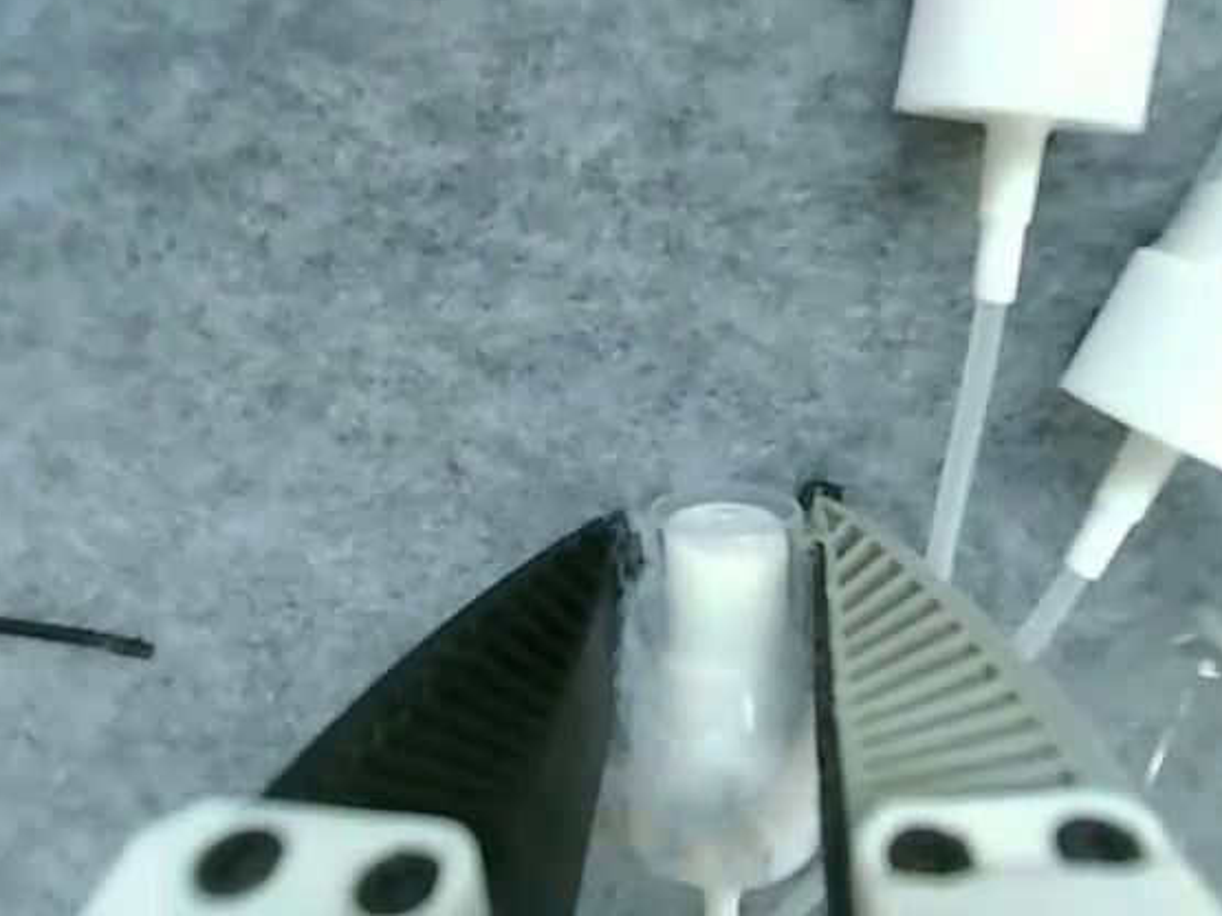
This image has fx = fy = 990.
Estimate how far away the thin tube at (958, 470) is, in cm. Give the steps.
True span: about 3.2 cm
Endpoints: (938, 573), (992, 303)
Apparent span = sqrt((992 - 938)^2 + (573 - 303)^2) = 275 px
Distance from the camera = focal length * true span / apparent span = 990 * 3.2 / 275 = 11.5 cm
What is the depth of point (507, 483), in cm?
11.6
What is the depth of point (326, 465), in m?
0.116
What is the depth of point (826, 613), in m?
0.107
